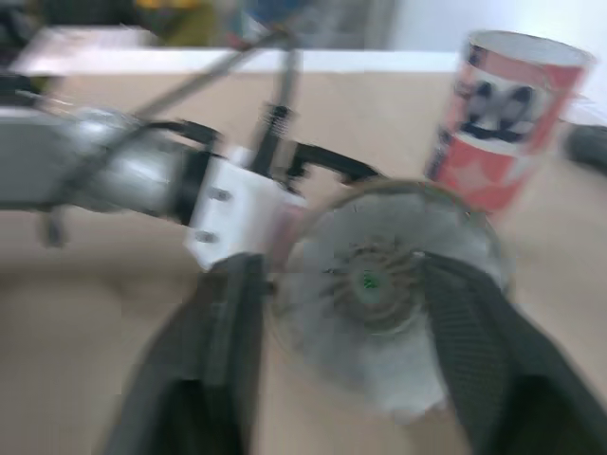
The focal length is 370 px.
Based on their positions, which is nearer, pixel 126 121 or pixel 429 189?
pixel 429 189

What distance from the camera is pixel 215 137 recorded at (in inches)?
9.12

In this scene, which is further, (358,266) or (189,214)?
(189,214)

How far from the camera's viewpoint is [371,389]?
12.2cm

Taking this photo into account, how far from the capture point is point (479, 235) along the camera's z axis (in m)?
0.115

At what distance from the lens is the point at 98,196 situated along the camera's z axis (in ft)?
0.700

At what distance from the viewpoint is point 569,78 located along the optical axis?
0.215m

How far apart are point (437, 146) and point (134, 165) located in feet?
0.666

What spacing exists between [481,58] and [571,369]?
0.211 metres

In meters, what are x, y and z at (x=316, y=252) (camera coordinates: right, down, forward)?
(0.004, 0.008, 0.125)

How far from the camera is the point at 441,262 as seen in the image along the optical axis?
0.314 ft

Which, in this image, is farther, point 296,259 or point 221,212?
point 221,212

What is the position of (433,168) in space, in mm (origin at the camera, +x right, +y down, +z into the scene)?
(96, -44, 277)

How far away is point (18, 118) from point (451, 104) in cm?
25.9

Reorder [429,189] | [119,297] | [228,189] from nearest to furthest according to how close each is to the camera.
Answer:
[429,189]
[228,189]
[119,297]

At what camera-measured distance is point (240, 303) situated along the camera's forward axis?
0.072 metres

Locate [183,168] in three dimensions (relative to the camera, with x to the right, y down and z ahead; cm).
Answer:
(-6.9, -3.4, 21.3)

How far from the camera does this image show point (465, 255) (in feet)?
0.385

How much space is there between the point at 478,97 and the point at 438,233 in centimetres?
15.3

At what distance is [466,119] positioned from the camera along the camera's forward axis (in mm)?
241

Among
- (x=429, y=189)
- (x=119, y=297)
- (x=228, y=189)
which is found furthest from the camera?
(x=119, y=297)

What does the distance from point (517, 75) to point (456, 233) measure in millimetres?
150

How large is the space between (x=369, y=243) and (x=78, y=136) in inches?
6.95
